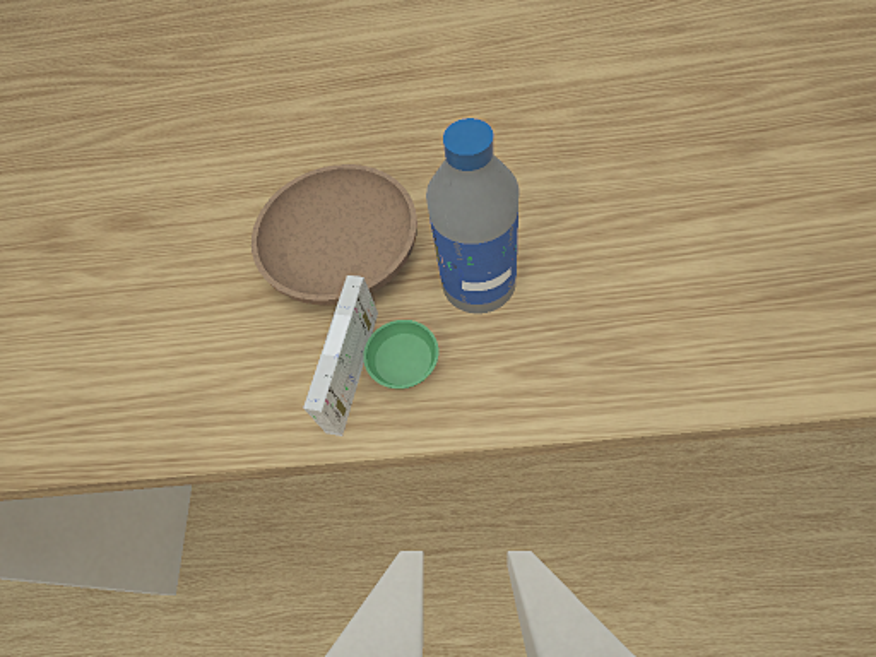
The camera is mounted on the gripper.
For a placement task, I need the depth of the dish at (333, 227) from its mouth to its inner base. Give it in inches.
1
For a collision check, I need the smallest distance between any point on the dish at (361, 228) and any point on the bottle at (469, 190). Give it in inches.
1
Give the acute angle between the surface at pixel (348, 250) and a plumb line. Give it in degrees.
90
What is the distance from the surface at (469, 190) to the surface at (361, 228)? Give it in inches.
7
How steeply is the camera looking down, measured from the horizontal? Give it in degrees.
62
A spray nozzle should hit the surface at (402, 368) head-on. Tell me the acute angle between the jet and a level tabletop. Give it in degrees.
90
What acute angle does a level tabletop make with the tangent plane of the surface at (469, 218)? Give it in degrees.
60
